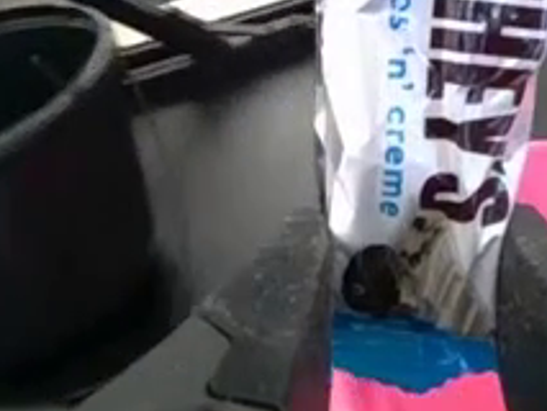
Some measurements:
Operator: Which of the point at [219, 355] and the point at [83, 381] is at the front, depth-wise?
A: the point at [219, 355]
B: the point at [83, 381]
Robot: A
